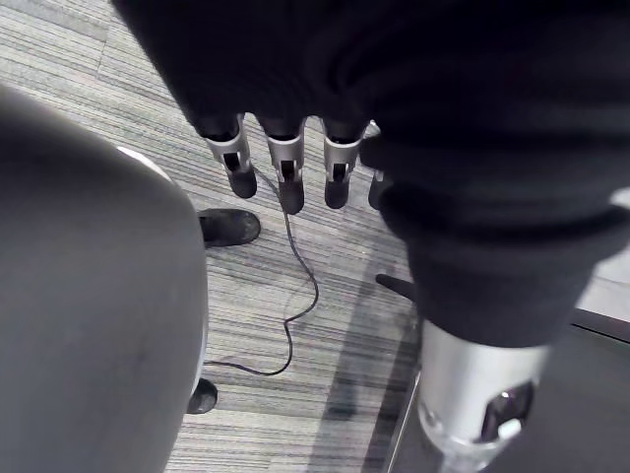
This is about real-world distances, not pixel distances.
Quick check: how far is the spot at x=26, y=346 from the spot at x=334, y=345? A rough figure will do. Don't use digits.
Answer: sixty centimetres
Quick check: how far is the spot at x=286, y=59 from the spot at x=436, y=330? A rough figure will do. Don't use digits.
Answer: nine centimetres
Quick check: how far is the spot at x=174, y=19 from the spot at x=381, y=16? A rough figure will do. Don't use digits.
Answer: four centimetres
